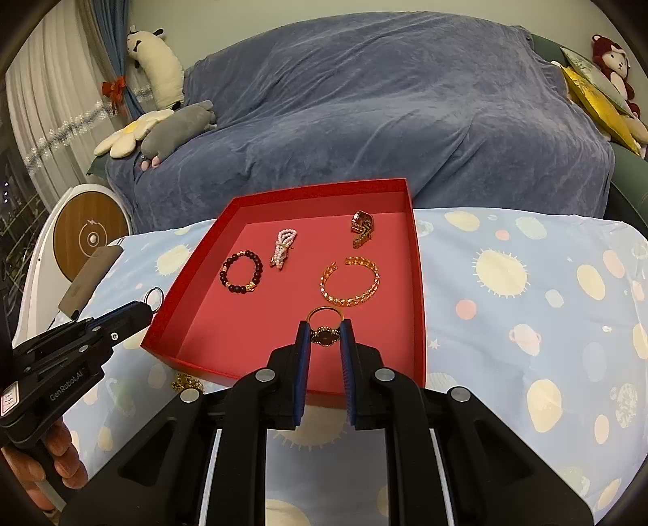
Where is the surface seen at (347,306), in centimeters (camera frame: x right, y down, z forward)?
(2.1, 4.0, 22.5)

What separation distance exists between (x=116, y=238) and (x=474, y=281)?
1340 mm

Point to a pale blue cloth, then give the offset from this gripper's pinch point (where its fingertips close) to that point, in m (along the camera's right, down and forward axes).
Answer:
(527, 291), offset (0.201, -0.007, 0.058)

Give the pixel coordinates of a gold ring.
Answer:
(325, 324)

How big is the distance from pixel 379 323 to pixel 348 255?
0.090 metres

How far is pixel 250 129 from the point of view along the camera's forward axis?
0.839 m

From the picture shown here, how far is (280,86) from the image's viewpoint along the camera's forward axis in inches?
35.74

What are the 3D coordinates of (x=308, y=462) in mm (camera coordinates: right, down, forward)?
(-11, 143, 136)

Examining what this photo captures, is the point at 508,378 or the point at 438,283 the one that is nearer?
the point at 508,378

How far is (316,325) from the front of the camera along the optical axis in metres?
0.219

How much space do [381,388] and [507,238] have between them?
269 millimetres

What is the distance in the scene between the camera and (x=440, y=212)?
0.295 metres

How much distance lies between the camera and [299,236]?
31.1 centimetres

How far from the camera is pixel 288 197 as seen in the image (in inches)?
12.50

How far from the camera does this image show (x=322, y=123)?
2.223 ft

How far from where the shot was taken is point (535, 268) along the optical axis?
7.90 inches

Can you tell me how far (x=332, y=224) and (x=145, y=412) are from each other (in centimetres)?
31.6

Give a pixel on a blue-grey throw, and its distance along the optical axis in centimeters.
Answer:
(385,113), 63.8 centimeters

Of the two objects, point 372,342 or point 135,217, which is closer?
point 372,342

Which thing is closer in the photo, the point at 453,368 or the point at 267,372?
the point at 267,372
